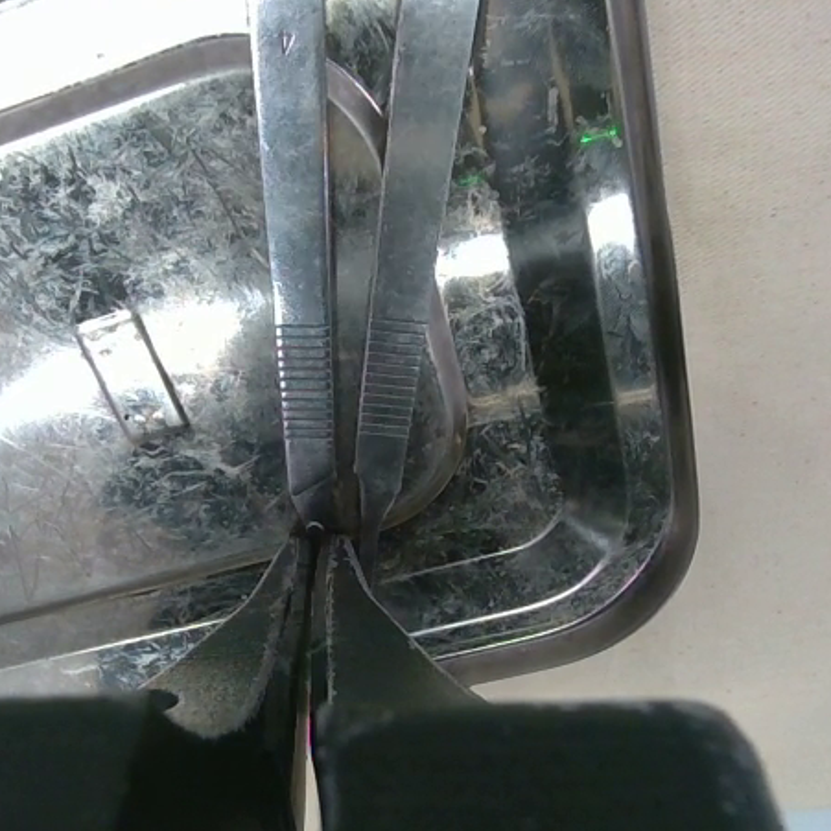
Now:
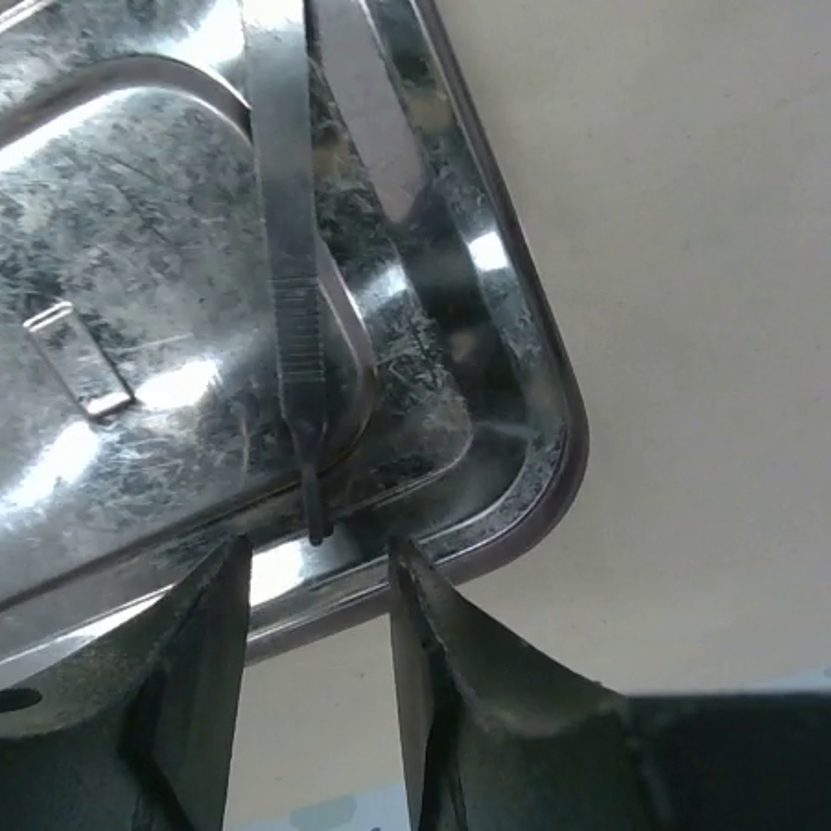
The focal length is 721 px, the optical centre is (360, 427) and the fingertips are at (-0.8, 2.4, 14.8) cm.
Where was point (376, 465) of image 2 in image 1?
[442, 532]
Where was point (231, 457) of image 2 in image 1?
[285, 503]
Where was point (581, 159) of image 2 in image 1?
[760, 236]
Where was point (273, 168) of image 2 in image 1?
[402, 193]
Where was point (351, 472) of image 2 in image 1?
[413, 536]
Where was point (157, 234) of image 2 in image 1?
[248, 247]
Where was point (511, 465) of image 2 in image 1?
[594, 554]
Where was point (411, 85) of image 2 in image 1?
[583, 123]
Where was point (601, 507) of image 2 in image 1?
[682, 609]
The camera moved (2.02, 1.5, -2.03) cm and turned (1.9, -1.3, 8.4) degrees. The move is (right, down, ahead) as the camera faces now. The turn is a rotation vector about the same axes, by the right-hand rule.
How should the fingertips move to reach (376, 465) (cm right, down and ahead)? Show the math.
Same point in image 1: (442, 532)
Lens distortion: small
With the camera's turn undone = (442, 532) rotated by (-1.9, 1.3, -8.4) degrees = (475, 542)
Shift in x = 475 - 376 = 99 px
Pixels from centre = 475 - 360 = 115 px
Depth = (focal length × move right - pixels from centre × move ahead) / shift = (721 × 2.02 - 115 × (-2.03)) / 99 = (1456.42 - (-233.45)) / 99 = 1689.87 / 99 = 17.1 cm
Right of the camera = (x - centre x) × depth / focal length = (376 - 360) × 17.1 / 721 = 0.4 cm
Down from the camera = (y - centre y) × depth / focal length = (465 - 427) × 17.1 / 721 = 0.9 cm
Offset = (right, down, depth) - fingertips = (0.4, 0.9, 17.1) - (-0.8, 2.4, 14.8) = (1.2, -1.5, 2.3) cm
Between the fingers? no
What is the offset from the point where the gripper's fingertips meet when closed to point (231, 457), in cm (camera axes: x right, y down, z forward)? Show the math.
Same point in image 1: (285, 503)
Lens distortion: small
With the camera's turn undone = (285, 503) rotated by (-1.9, 1.3, -8.4) degrees = (315, 536)
Shift in x = 315 - 231 = 84 px
Pixels from centre = 315 - 360 = -45 px
Depth = (focal length × move right - pixels from centre × move ahead) / shift = (721 × 2.02 - (-45) × (-2.03)) / 84 = (1456.42 - 91.35) / 84 = 1365.07 / 84 = 16.3 cm
Right of the camera = (x - centre x) × depth / focal length = (231 - 360) × 16.3 / 721 = -2.9 cm
Down from the camera = (y - centre y) × depth / focal length = (457 - 427) × 16.3 / 721 = 0.7 cm
Offset = (right, down, depth) - fingertips = (-2.9, 0.7, 16.3) - (-0.8, 2.4, 14.8) = (-2.1, -1.7, 1.5) cm
Between the fingers? no
